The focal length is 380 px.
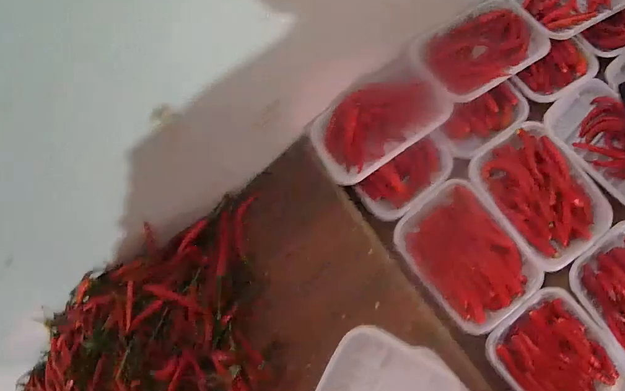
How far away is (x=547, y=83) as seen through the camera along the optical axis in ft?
1.04

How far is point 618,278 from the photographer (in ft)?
0.81

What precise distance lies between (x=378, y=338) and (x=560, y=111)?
274mm

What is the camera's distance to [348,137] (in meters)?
0.37

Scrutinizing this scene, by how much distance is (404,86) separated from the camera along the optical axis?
355 mm

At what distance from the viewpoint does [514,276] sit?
0.29 meters

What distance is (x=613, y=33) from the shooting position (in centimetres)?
29.1

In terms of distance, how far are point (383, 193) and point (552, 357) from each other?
22.3 centimetres

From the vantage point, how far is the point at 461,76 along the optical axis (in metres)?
0.34

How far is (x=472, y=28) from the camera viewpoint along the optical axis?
339mm

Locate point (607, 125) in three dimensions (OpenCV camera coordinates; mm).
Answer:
(282, -81, 290)

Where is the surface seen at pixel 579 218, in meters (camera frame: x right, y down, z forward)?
(0.234, 0.017, 0.278)

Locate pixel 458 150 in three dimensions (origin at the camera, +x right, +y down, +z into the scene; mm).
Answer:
(137, -45, 342)

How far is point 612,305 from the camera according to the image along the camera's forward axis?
0.799ft

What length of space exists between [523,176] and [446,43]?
6.13 inches
